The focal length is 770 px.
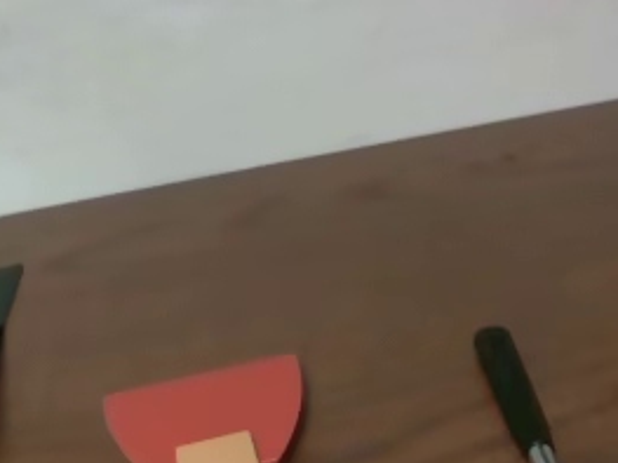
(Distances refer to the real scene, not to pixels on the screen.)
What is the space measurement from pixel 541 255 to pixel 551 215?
48 mm

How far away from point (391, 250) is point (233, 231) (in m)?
0.11

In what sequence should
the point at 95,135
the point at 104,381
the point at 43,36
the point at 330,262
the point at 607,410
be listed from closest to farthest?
the point at 607,410, the point at 104,381, the point at 330,262, the point at 43,36, the point at 95,135

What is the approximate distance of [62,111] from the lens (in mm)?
563

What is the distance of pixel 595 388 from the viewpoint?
356mm

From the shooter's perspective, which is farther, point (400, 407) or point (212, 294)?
point (212, 294)

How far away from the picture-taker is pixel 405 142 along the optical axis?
0.62 m

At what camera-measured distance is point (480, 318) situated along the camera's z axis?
0.41 m

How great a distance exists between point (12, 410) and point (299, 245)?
209 mm

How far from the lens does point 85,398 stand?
382mm

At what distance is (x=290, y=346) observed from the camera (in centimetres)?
40.5

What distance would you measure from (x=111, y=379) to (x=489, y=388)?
0.619 feet

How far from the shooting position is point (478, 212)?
50.7 cm

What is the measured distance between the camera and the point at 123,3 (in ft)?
1.76

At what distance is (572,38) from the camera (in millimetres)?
606

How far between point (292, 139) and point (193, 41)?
0.356 ft

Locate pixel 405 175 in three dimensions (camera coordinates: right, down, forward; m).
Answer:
(0.065, -0.039, 0.571)

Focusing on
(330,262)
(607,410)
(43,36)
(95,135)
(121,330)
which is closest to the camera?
(607,410)

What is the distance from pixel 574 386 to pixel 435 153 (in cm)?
27.2

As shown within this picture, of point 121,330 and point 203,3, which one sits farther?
point 203,3

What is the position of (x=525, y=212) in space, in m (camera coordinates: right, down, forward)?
(0.128, -0.010, 0.500)

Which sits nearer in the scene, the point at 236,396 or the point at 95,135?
the point at 236,396

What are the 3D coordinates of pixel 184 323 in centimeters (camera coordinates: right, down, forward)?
(-7.3, 5.3, 43.5)
